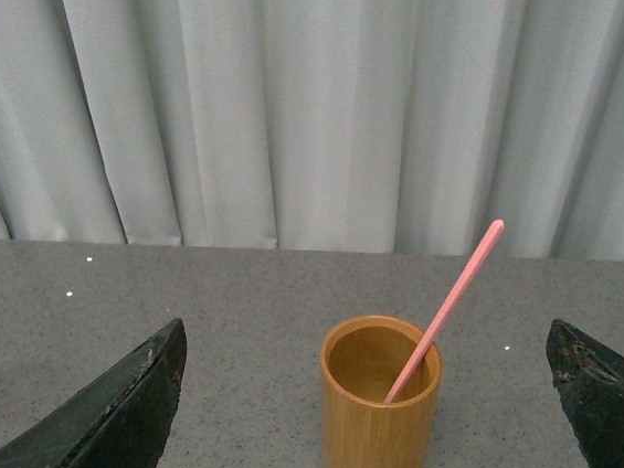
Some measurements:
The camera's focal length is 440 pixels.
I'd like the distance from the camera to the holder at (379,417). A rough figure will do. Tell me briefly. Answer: Around 27 centimeters.
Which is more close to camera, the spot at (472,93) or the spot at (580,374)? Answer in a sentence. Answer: The closer one is the spot at (580,374).
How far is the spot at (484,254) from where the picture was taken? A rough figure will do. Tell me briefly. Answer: About 28 centimeters.
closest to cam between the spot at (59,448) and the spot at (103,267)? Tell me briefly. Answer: The spot at (59,448), I think.
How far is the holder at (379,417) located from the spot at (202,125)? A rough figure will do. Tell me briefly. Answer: Somewhere around 40 centimeters.
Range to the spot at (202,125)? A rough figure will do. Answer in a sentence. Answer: It's about 54 centimeters away.
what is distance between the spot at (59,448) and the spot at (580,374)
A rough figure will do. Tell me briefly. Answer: 9 centimeters or so.
